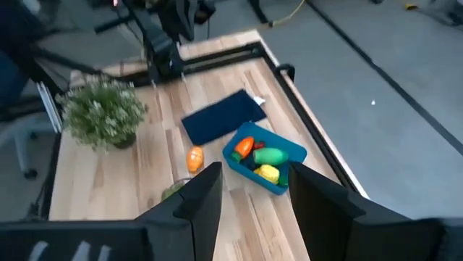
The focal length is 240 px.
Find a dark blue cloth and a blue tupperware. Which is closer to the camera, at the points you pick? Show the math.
Dark blue cloth: pixel (221, 118), depth ≈ 72.4 cm
Blue tupperware: pixel (249, 130), depth ≈ 65.3 cm
Comparison: 65.3 < 72.4
Answer: blue tupperware
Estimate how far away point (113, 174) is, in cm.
64.0
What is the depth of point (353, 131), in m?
1.713
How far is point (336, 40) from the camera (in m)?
2.349
